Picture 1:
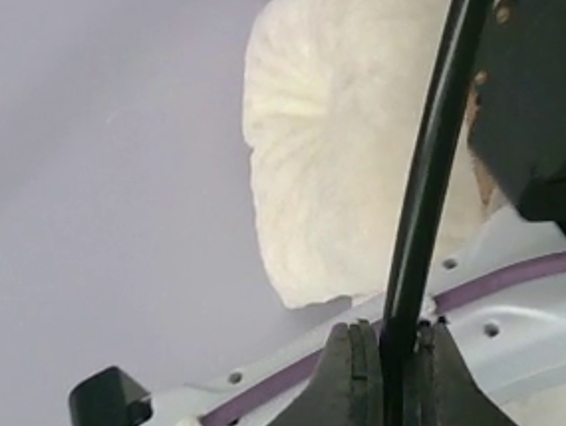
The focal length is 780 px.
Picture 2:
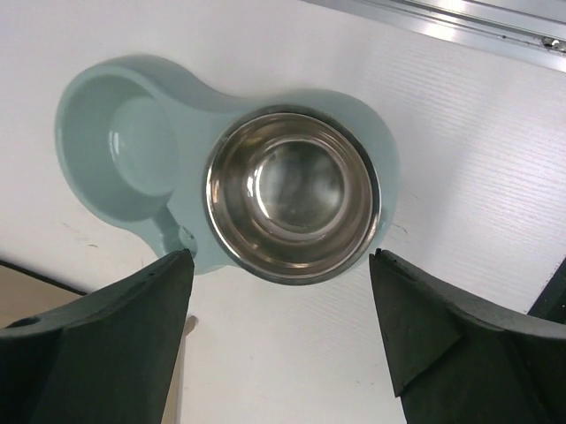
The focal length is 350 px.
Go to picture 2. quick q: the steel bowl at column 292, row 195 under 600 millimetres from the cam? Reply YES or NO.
YES.
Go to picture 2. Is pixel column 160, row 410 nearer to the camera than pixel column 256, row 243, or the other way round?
pixel column 160, row 410
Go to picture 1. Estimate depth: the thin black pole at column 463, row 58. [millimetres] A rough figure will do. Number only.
109
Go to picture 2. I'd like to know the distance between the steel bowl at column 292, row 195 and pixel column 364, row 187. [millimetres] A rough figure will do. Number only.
68
